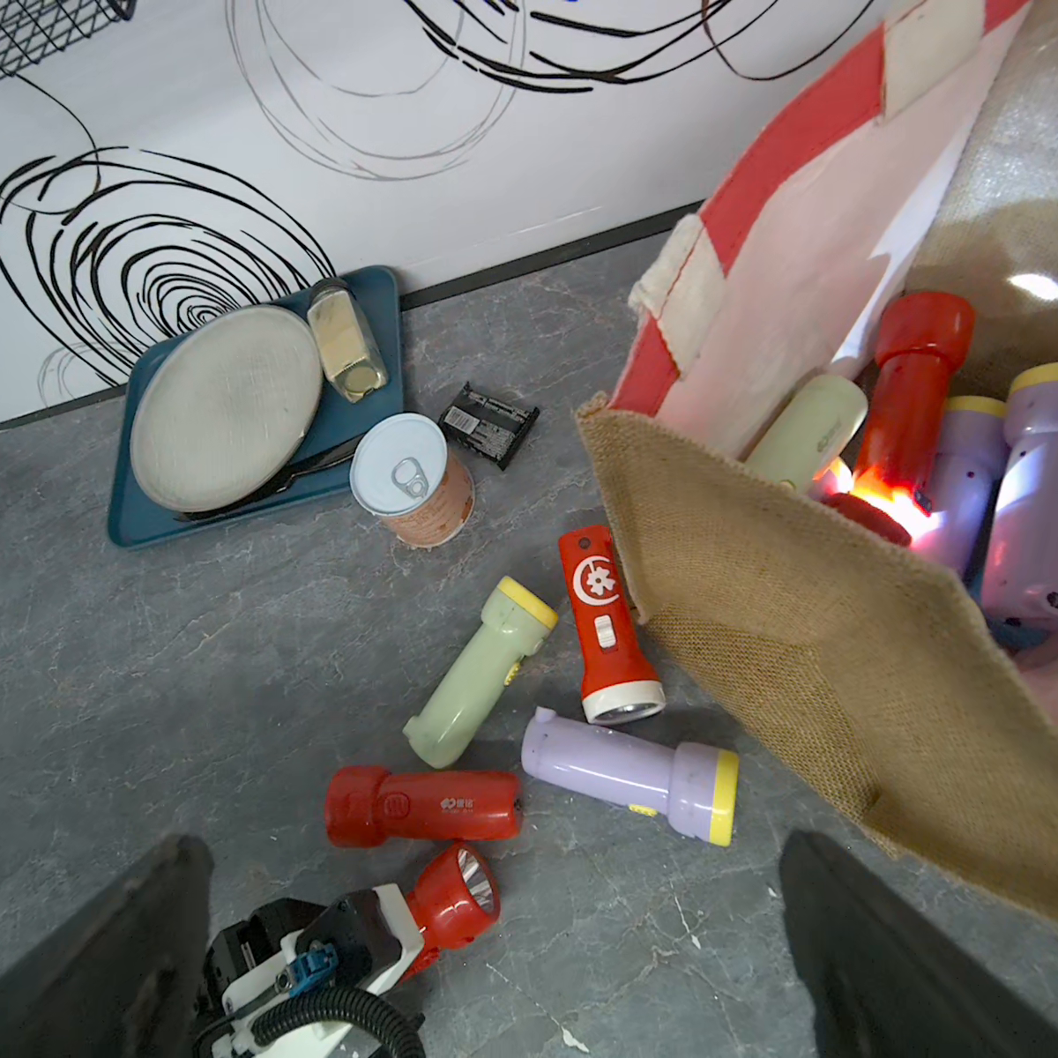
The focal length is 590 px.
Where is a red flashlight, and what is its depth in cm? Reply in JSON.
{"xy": [442, 806], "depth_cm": 35.2}
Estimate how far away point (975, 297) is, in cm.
33.2
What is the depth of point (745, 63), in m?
0.428
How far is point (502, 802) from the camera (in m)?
0.346
